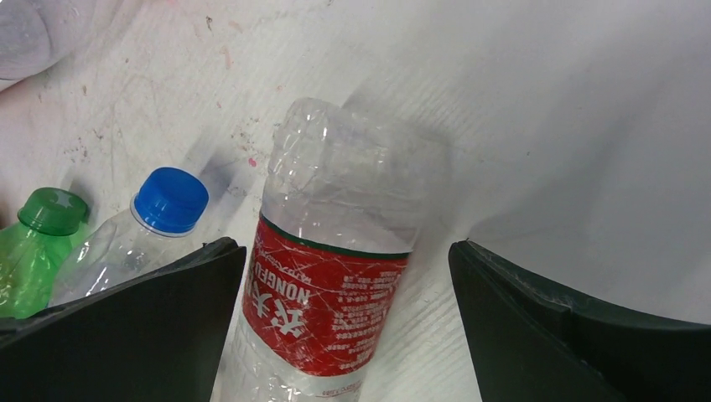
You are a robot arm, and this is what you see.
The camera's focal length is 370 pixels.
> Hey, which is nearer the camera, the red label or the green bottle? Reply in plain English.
When the red label and the green bottle are compared by distance to the camera, the closer is the red label.
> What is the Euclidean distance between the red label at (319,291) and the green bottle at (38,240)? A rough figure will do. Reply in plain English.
As the crow flies, the red label at (319,291) to the green bottle at (38,240) is 22 centimetres.
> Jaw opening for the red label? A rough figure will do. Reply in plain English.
To fit around the red label, the fingers should spread 5 centimetres.
